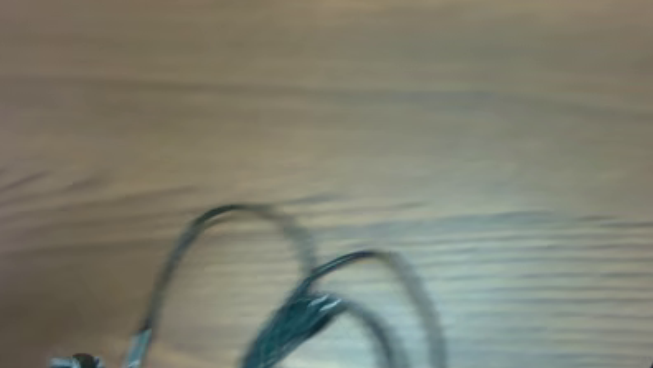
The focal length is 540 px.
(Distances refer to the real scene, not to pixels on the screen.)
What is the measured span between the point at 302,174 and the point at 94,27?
0.800ft

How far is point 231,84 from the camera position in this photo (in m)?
0.463

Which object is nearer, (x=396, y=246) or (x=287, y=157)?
(x=396, y=246)

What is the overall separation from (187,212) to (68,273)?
9.7 cm

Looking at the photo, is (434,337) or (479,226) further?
(479,226)

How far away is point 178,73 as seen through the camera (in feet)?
1.555

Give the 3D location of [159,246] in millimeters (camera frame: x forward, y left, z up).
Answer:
(418, 124, -47)

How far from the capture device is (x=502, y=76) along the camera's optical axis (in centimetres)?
43.2

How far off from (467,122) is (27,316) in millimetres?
361

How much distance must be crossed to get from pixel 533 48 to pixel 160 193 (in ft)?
1.075

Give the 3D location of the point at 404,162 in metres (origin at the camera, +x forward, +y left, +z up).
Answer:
(0.416, -0.062, 0.017)

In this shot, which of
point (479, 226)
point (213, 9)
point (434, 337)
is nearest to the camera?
point (434, 337)

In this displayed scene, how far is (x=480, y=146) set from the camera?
41.3cm

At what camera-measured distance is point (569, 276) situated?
14.44 inches

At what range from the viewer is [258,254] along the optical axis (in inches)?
15.94

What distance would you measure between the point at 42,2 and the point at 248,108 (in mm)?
233

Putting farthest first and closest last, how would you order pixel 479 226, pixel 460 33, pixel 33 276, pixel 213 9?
pixel 213 9 > pixel 460 33 > pixel 33 276 > pixel 479 226

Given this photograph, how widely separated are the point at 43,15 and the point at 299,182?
0.969 ft

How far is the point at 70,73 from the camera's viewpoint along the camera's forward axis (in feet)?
1.600

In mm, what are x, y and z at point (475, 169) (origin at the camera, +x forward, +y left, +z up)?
(406, -117, 12)

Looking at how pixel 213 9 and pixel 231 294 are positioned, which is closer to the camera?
pixel 231 294

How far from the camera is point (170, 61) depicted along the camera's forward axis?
0.479 meters

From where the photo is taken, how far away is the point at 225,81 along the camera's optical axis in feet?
1.526
